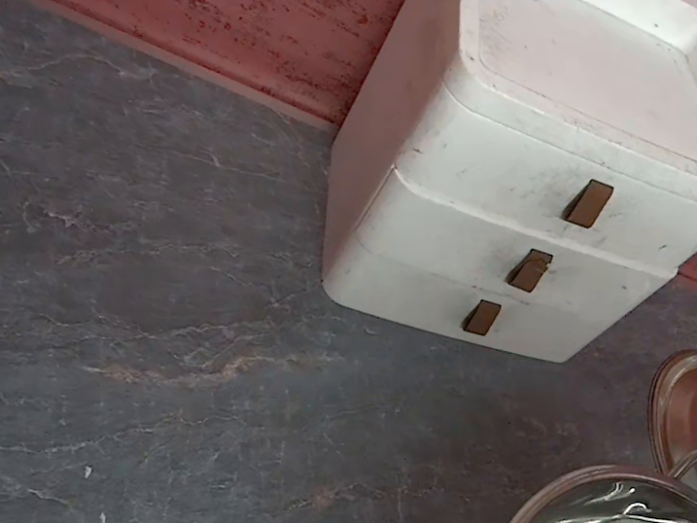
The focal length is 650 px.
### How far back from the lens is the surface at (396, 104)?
499 millimeters

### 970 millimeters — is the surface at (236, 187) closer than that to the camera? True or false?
true

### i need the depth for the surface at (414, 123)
443 millimeters

